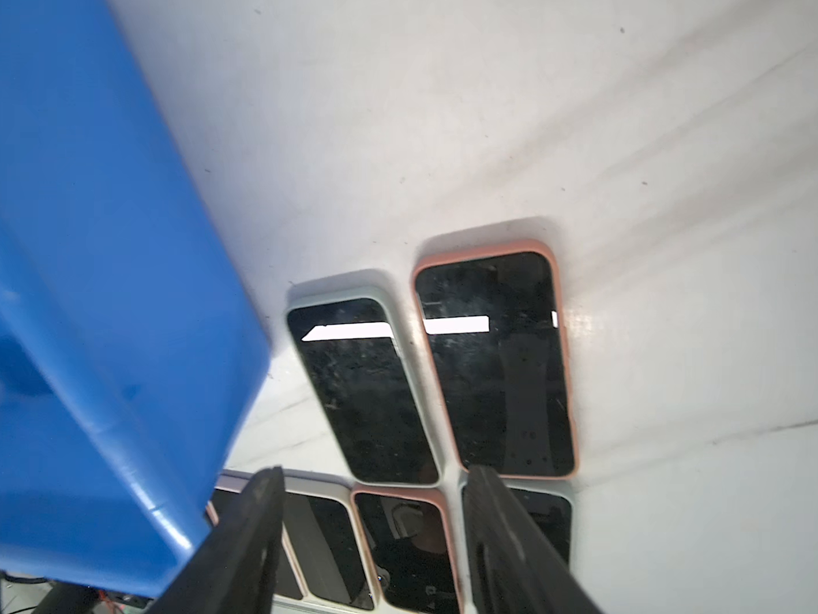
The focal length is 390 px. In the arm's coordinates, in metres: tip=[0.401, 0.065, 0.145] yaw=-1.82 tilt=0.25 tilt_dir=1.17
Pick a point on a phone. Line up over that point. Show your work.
Phone: at (487, 294)
Going straight down, the gripper lands at: (437, 273)
Error right in the image ≈ 0.026 m
Error up in the image ≈ -0.008 m
Image right, in the arm's axes = (cos(yaw), sin(yaw)) = (cos(-1.82), sin(-1.82)) = (-0.247, -0.969)
Image up, in the arm's axes = (-sin(yaw), cos(yaw)) = (0.969, -0.247)
Move = error right × image right + error up × image up = 0.026 × (-0.247, -0.969) + (-0.008) × (0.969, -0.247) = (-0.014, -0.023) m
Target = tip + move = (0.401, 0.065) + (-0.014, -0.023) = (0.387, 0.042) m
Distance to move = √((-0.014)² + (-0.023)²) = 0.027 m
Already lined up (within 0.02 m)? 0.027 ≥ 0.02, so no
